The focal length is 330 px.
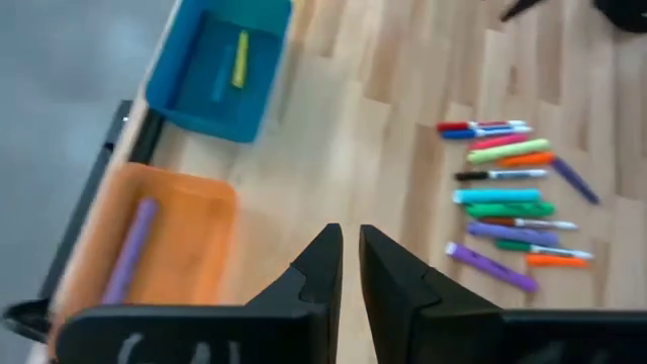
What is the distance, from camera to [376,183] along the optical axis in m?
0.433

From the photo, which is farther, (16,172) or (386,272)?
(16,172)

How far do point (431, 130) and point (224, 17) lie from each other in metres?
0.330

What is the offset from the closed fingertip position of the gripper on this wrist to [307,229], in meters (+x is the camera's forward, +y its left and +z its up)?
(0.297, 0.032, -0.035)

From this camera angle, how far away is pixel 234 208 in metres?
0.399

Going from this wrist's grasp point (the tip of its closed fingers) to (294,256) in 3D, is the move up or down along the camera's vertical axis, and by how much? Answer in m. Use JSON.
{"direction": "down", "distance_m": 0.066}

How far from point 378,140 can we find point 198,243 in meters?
0.266

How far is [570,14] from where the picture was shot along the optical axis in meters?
0.559

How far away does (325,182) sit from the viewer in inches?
16.72

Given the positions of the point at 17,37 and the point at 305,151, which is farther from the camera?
the point at 17,37

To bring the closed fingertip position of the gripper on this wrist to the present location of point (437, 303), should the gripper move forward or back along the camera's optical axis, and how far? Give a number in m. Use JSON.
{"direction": "back", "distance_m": 0.051}

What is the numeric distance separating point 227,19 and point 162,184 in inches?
9.78

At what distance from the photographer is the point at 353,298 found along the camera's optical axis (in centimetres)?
39.2

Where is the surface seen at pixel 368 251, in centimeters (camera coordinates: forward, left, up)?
(9.0, -1.2, -1.8)

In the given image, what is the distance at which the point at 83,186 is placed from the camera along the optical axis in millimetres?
1191

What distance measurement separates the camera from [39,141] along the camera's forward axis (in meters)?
1.215

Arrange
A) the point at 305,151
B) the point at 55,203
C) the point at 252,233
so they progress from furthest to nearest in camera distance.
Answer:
the point at 55,203, the point at 305,151, the point at 252,233

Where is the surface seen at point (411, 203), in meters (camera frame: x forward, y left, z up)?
(0.432, -0.114, -0.024)

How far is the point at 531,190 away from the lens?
442 millimetres

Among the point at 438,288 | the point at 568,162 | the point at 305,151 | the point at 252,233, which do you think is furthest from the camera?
the point at 568,162

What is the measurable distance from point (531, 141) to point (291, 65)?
0.368 m

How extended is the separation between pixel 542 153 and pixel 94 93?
59.45 inches

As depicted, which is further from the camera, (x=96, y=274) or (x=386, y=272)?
(x=96, y=274)

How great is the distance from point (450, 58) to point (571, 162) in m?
0.237

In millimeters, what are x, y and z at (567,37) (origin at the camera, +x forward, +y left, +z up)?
(545, -407, 248)

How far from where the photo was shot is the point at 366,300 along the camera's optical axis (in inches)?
3.73

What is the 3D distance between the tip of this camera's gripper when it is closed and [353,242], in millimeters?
305
